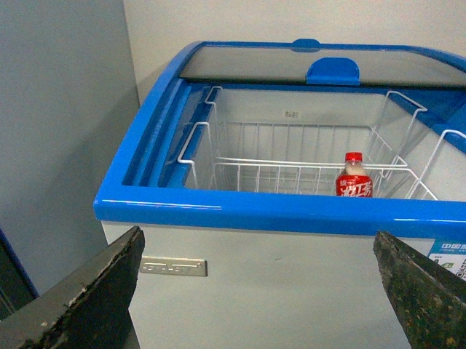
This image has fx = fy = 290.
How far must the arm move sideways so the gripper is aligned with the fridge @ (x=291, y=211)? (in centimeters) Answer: Roughly 4.1 cm to the right for the fridge @ (x=291, y=211).
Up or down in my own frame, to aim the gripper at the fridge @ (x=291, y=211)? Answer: For pointing at the fridge @ (x=291, y=211), the required vertical shift in the gripper's frame is down.
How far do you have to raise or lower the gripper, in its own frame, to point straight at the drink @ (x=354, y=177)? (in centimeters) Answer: In the gripper's frame, the vertical correction needed to align with the drink @ (x=354, y=177) is 15.6 cm down.
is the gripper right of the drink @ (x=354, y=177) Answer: no
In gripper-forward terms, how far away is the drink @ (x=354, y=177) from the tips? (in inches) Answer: It's 12.5 in.
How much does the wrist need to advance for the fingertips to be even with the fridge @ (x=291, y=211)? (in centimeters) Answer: That'd be 12.2 cm.
